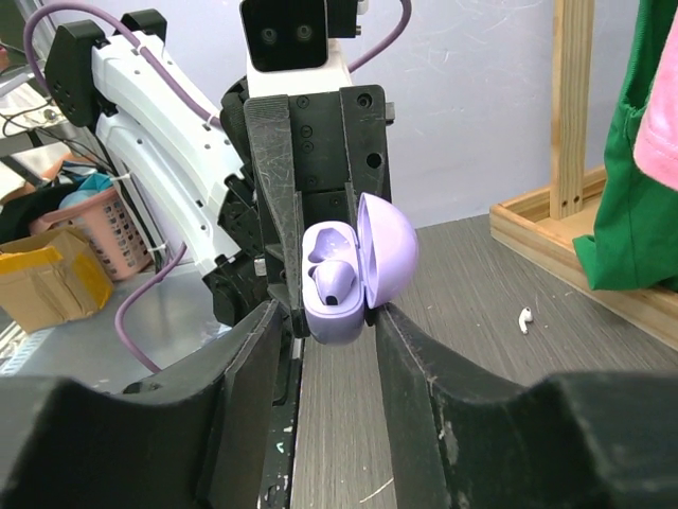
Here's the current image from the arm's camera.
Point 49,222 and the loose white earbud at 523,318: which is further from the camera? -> point 49,222
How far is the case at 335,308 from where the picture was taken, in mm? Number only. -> 134
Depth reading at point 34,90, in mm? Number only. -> 669
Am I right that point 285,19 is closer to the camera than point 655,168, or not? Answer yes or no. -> Yes
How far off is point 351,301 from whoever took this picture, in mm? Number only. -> 135
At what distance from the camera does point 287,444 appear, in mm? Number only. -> 416
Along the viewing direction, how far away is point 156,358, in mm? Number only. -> 587
